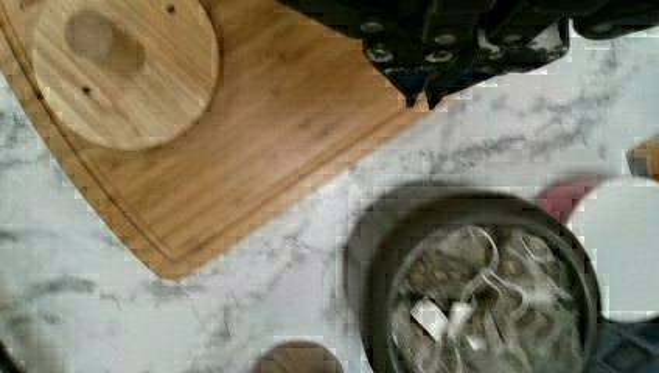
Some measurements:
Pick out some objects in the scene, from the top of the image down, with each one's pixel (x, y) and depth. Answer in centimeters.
- round wooden lid: [117, 73], 36.7 cm
- wooden cutting board: [296, 101], 41.0 cm
- red round object: [560, 199], 40.3 cm
- dark cooking pot: [400, 247], 30.3 cm

